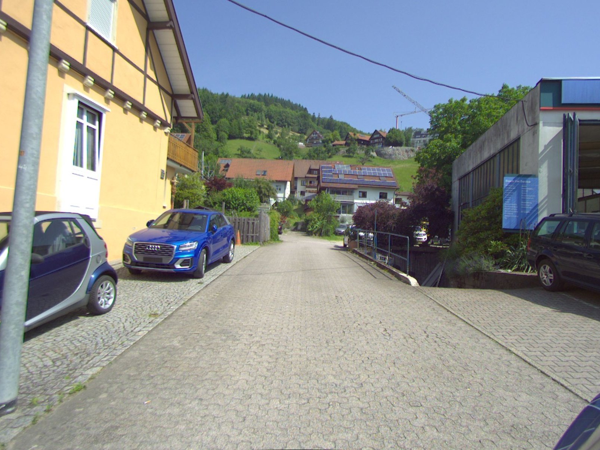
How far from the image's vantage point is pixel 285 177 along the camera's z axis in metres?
75.2

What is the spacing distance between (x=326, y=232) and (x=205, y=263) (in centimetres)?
3264

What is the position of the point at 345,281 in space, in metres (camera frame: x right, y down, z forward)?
(1.08, 1.26, 8.71)

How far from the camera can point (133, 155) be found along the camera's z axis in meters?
10.9

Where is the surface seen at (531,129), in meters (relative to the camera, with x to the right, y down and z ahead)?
(6.89, -2.74, 11.03)

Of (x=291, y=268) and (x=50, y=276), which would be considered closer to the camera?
(x=50, y=276)

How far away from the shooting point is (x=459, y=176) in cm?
1906

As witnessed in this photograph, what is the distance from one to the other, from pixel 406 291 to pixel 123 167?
14.1 meters

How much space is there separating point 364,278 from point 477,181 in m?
10.0

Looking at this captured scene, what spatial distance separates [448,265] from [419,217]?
7753 mm

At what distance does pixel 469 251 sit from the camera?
11.3 m

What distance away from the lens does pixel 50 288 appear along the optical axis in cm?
466

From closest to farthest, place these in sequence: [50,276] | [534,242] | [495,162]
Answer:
[50,276] < [534,242] < [495,162]

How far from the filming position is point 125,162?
10.6 metres

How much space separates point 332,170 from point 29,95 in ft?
238

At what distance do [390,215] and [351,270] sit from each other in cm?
999

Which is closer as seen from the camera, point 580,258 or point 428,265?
point 580,258

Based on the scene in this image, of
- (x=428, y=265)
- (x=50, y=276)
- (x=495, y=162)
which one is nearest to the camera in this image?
(x=50, y=276)

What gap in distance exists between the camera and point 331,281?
8.61m

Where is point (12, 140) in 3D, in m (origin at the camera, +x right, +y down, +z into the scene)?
(-5.48, -1.54, 7.07)

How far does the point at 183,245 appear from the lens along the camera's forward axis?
818cm

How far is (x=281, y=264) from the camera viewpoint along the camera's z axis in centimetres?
1146

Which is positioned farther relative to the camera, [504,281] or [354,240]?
[354,240]
